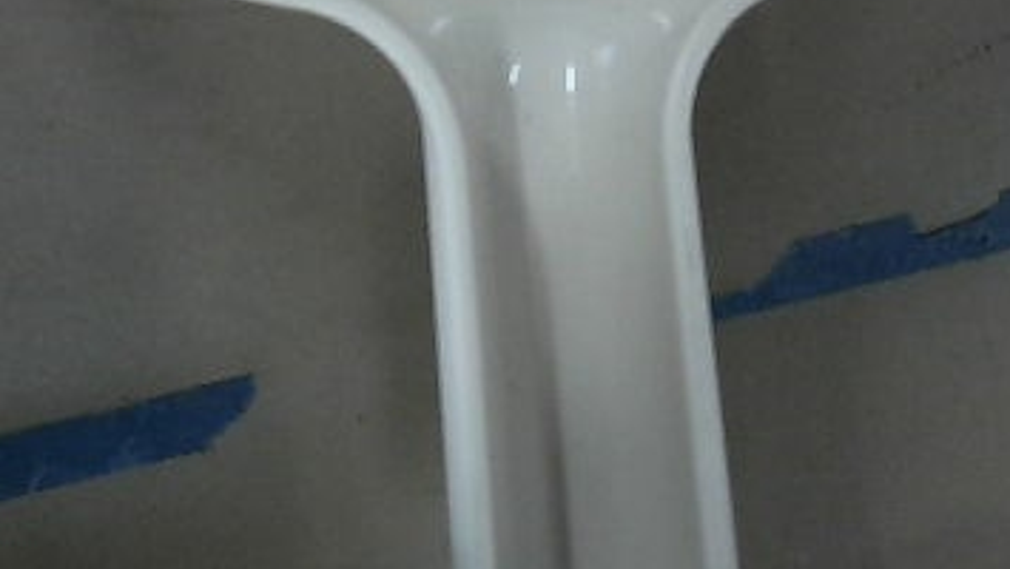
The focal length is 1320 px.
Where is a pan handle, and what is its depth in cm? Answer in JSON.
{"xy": [590, 507], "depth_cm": 14.1}
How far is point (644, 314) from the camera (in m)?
0.142
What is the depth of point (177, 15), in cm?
20.3
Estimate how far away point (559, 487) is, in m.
0.141
